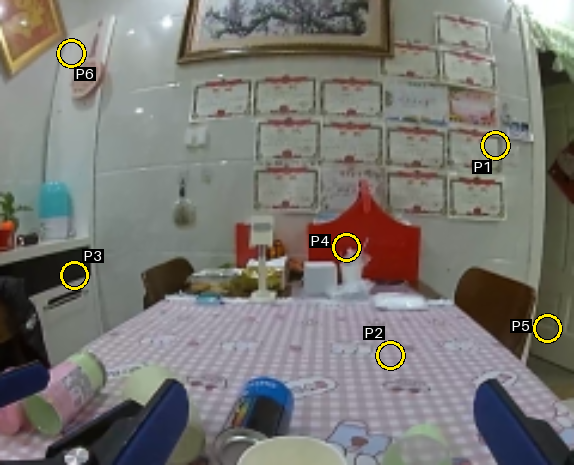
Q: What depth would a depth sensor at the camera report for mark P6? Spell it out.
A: five feet
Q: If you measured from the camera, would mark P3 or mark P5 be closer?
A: mark P3
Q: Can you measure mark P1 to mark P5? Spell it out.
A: five feet
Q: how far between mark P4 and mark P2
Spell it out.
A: two feet
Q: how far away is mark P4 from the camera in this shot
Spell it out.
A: four feet
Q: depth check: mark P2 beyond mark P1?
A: no
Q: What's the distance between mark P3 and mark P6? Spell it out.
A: four feet
